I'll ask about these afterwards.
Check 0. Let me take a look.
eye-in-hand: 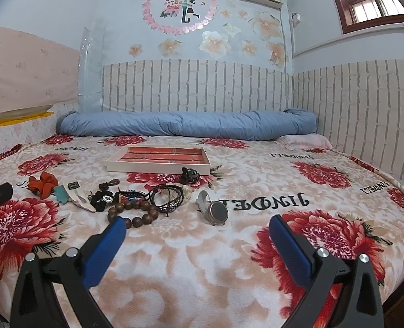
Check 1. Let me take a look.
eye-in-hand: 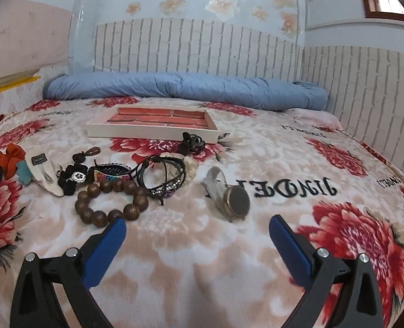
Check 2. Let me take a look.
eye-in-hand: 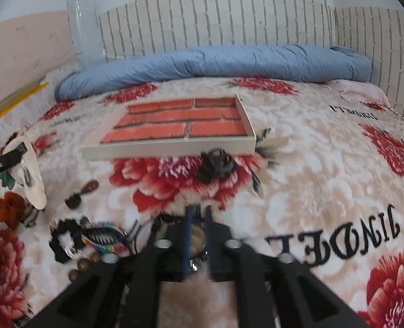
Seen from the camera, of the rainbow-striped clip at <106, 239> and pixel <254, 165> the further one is pixel <254, 165>.
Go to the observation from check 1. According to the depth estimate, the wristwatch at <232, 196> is 0.210 metres from the camera.
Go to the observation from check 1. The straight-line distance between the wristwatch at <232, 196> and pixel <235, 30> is 1.445 metres.
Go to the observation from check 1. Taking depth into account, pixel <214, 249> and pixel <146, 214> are 0.087 metres apart.
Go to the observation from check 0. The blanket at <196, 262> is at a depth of 0.206 metres.
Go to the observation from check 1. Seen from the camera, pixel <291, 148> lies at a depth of 0.453 metres.
